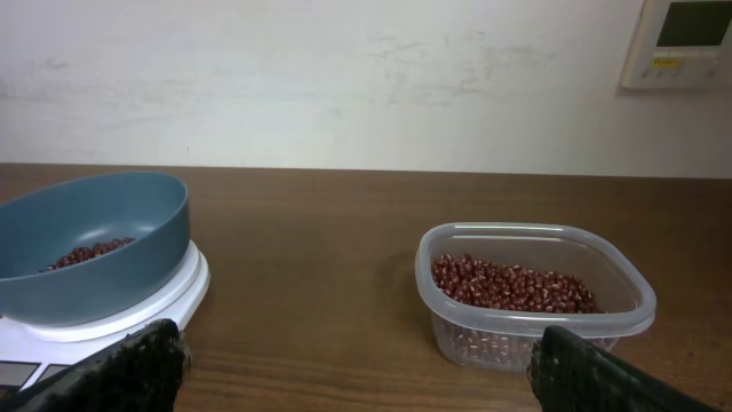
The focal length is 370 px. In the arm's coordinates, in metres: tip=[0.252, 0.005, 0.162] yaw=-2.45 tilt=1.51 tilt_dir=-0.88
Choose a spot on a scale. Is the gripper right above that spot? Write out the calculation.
Scale: at (39, 348)
Where the gripper would land: below the image
Error right in the image ≈ -0.252 m
Error up in the image ≈ 0.127 m
Image right, in the arm's axes = (cos(yaw), sin(yaw)) = (cos(-2.45), sin(-2.45)) = (-0.770, -0.638)
Image up, in the arm's axes = (-sin(yaw), cos(yaw)) = (0.638, -0.770)
Move = error right × image right + error up × image up = -0.252 × (-0.770, -0.638) + 0.127 × (0.638, -0.770) = (0.275, 0.063) m
Target = tip + move = (0.252, 0.005) + (0.275, 0.063) = (0.527, 0.068) m
Length of the move = √(0.275² + 0.063²) = 0.282 m
Lined up (within 0.02 m)? 0.282 ≥ 0.02, so no
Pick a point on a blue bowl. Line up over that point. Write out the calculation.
Blue bowl: at (95, 210)
Where the gripper would land: below the image
Error right in the image ≈ -0.274 m
Error up in the image ≈ 0.254 m
Image right, in the arm's axes = (cos(yaw), sin(yaw)) = (cos(-2.45), sin(-2.45)) = (-0.770, -0.638)
Image up, in the arm's axes = (-sin(yaw), cos(yaw)) = (0.638, -0.770)
Move = error right × image right + error up × image up = -0.274 × (-0.770, -0.638) + 0.254 × (0.638, -0.770) = (0.373, -0.021) m
Target = tip + move = (0.252, 0.005) + (0.373, -0.021) = (0.625, -0.016) m
Length of the move = √(0.373² + (-0.021)²) = 0.374 m
Lined up before the move (within 0.02 m)? 0.374 ≥ 0.02, so no
